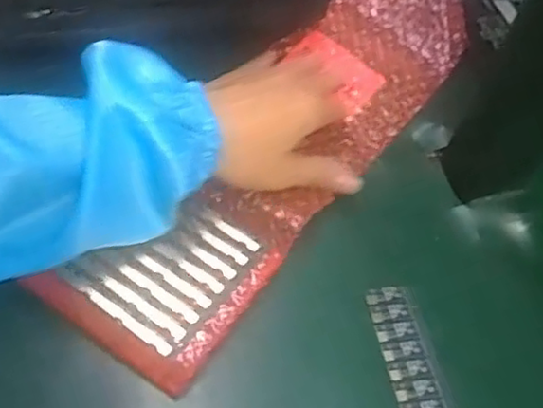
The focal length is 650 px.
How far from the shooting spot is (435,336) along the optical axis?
1.315ft

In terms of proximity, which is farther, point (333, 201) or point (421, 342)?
point (333, 201)

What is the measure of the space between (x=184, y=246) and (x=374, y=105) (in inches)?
7.50

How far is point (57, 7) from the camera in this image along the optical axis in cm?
41.7

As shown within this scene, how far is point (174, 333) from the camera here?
359 mm

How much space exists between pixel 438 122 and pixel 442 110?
1.2 cm

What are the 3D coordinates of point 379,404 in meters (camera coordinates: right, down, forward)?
(0.060, 0.112, 0.370)

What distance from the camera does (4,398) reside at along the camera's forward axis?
34.1cm

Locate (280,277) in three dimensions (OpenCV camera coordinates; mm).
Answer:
(5, 45, 403)

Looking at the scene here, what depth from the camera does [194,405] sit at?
35.4 centimetres

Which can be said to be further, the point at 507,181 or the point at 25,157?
the point at 507,181

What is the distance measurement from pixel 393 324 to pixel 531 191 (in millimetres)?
140

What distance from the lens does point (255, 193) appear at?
42.4 cm

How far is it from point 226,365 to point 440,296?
0.465ft

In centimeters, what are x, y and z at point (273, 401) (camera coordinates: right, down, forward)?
(0.1, 11.0, 36.3)

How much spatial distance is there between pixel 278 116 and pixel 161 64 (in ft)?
0.26

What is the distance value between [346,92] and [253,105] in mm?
117

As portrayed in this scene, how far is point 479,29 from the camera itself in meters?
0.55

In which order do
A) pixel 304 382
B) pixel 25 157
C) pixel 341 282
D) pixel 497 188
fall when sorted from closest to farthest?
1. pixel 25 157
2. pixel 304 382
3. pixel 341 282
4. pixel 497 188

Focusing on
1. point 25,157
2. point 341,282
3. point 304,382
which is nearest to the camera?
point 25,157

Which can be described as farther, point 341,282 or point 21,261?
point 341,282

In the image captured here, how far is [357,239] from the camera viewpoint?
0.43m

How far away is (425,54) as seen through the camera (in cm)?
53.6
